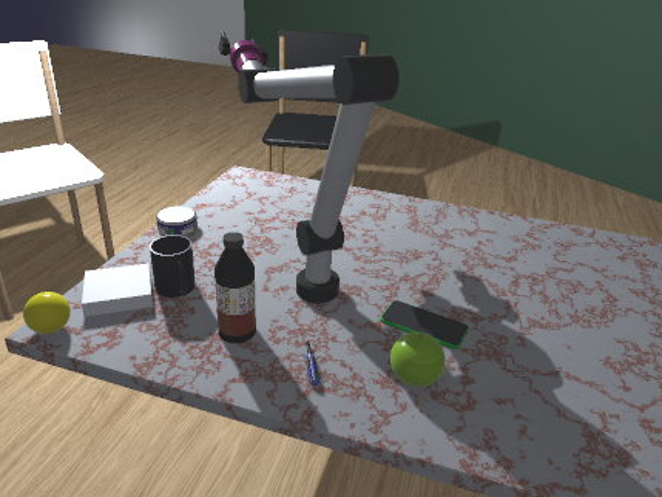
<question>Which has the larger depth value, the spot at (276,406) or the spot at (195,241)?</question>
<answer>spot at (195,241)</answer>
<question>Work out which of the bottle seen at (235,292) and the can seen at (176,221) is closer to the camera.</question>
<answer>bottle</answer>
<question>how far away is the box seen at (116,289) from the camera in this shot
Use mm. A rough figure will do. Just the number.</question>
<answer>932</answer>
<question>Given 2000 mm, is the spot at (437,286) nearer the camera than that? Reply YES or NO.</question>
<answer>YES</answer>
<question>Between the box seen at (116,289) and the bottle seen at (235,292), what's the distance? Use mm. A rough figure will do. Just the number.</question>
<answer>253</answer>
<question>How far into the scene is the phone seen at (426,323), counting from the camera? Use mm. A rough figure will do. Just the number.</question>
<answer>926</answer>
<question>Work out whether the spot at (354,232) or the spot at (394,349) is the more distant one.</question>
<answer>spot at (354,232)</answer>
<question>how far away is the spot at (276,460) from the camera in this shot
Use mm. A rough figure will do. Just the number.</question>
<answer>1462</answer>
